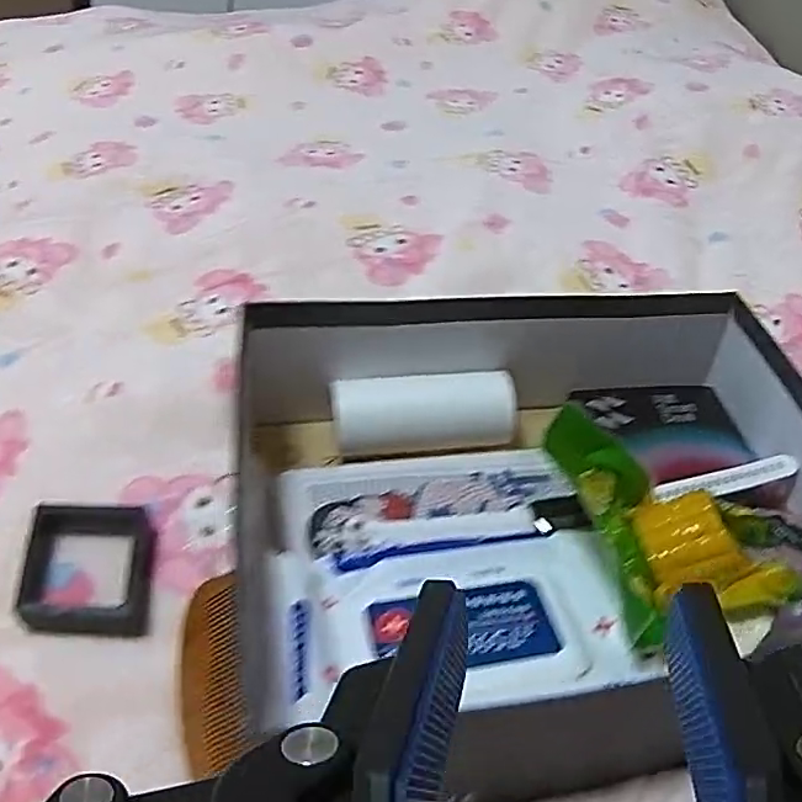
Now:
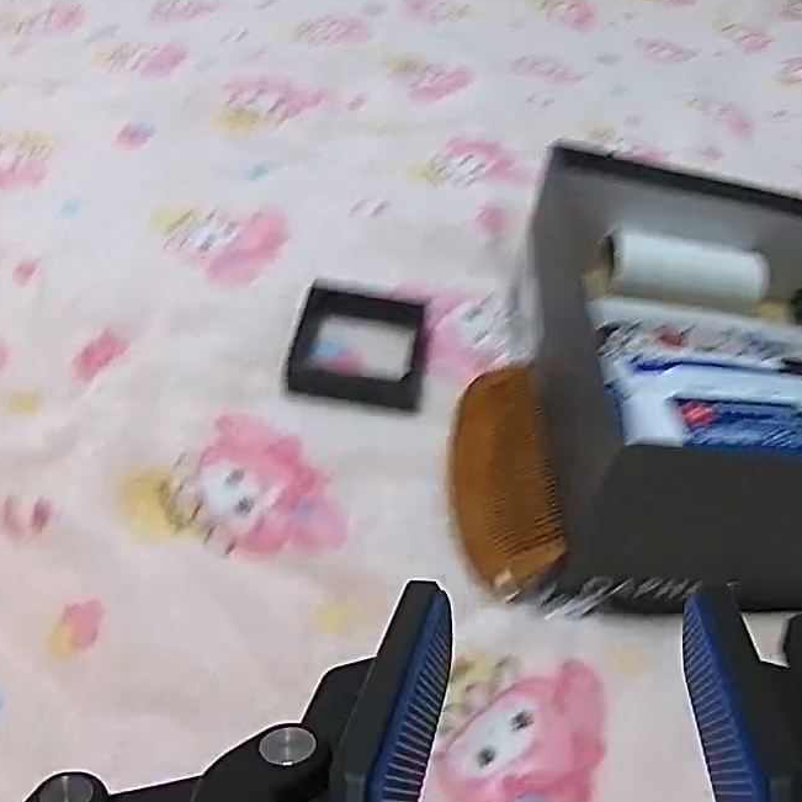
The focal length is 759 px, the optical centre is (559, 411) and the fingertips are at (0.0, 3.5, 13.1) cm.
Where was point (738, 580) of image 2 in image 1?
[475, 793]
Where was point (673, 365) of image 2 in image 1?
[382, 556]
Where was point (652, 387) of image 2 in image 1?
[352, 594]
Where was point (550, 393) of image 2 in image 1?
[245, 616]
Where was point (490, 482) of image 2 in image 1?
[209, 715]
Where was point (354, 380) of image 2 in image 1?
[78, 613]
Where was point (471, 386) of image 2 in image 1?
[195, 596]
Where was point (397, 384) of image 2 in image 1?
[119, 611]
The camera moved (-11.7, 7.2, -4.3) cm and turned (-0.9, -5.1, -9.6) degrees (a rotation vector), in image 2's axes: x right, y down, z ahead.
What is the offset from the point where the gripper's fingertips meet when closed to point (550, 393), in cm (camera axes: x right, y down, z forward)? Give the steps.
Same point in image 1: (245, 616)
Lens distortion: too large to triangulate
Depth ≈ 35.2 cm
Right of the camera = (x − centre x) × depth ÷ focal length = (550 − 559) × 35.2 ÷ 759 = -0.4 cm
Down from the camera = (y − centre y) × depth ÷ focal length = (393 − 411) × 35.2 ÷ 759 = -0.8 cm
Offset = (right, down, depth) − fingertips = (-0.4, -0.8, 35.2) − (0.0, 3.5, 13.1) = (-0.4, -4.3, 22.1) cm
If I closed now, would that point be between the fingertips? no
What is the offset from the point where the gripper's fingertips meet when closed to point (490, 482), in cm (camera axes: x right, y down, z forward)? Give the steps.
Same point in image 1: (209, 715)
Lens distortion: too large to triangulate
Depth ≈ 34.9 cm
Right of the camera = (x − centre x) × depth ÷ focal length = (490 − 559) × 34.9 ÷ 759 = -3.2 cm
Down from the camera = (y − centre y) × depth ÷ focal length = (482 − 411) × 34.9 ÷ 759 = 3.3 cm
Offset = (right, down, depth) − fingertips = (-3.2, 3.3, 34.9) − (0.0, 3.5, 13.1) = (-3.2, -0.2, 21.8) cm
If I closed now, would that point be between the fingertips? no
